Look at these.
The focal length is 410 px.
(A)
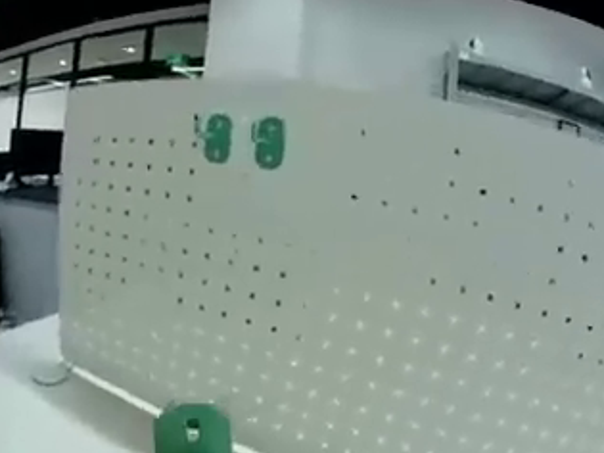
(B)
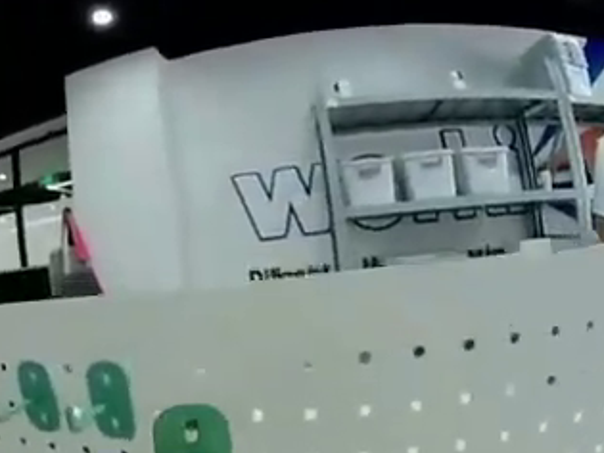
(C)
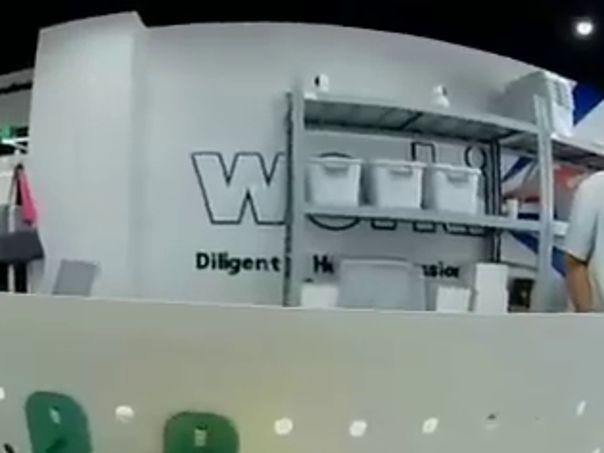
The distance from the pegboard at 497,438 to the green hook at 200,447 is 10.9 cm.
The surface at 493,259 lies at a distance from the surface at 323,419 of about 286.1 cm.
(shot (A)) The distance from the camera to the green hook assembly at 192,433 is 11.5 cm.
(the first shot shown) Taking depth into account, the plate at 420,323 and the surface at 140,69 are 414.5 cm apart.
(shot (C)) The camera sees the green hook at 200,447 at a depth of 11.3 cm.
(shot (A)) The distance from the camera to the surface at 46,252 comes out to 191.4 cm.
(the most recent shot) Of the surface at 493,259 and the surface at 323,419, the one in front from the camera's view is the surface at 323,419.
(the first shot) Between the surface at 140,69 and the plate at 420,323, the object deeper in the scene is the surface at 140,69.
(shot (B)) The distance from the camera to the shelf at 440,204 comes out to 198.8 cm.
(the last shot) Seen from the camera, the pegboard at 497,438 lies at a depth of 12.4 cm.
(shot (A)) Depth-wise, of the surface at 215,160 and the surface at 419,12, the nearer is the surface at 215,160.
